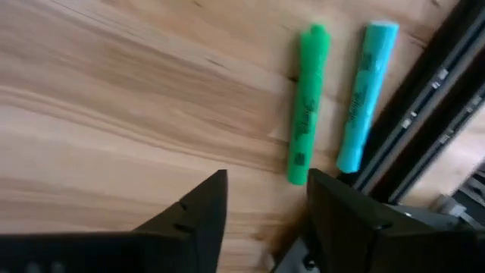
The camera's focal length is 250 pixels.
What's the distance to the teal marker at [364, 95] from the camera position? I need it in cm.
18.2 centimetres
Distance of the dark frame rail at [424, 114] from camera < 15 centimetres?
Nope
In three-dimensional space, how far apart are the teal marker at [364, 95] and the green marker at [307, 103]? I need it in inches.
1.8 inches
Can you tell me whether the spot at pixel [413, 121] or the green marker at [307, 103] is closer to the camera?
The green marker at [307, 103]
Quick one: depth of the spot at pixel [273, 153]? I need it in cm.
20.7 centimetres
